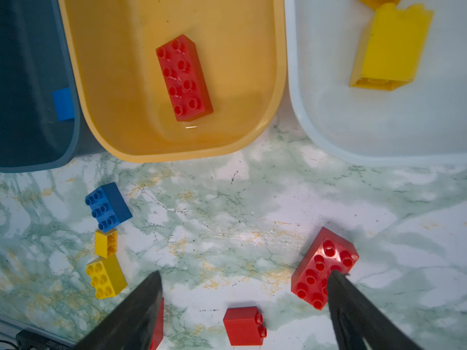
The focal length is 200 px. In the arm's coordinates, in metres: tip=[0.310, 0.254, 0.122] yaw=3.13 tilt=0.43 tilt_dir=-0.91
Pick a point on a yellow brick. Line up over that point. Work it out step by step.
Yellow brick: at (387, 48)
Where the gripper would land: (268, 208)
Gap right in the picture ≈ 0.079 m
Gap up in the picture ≈ 0.119 m
Picture right, in the arm's axes = (cos(yaw), sin(yaw)) = (cos(3.13), sin(3.13)) = (-1.000, 0.012)
Picture up, in the arm's axes = (-sin(yaw), cos(yaw)) = (-0.012, -1.000)
Move = gap right × picture right + gap up × picture up = 0.079 × (-1.000, 0.012) + 0.119 × (-0.012, -1.000) = (-0.080, -0.118) m
Goal = tip + move = (0.310, 0.254) + (-0.080, -0.118) = (0.230, 0.136) m
Distance to move = √((-0.080)² + (-0.118)²) = 0.143 m
Lined up to begin with (within 0.02 m)? 0.143 ≥ 0.02, so no
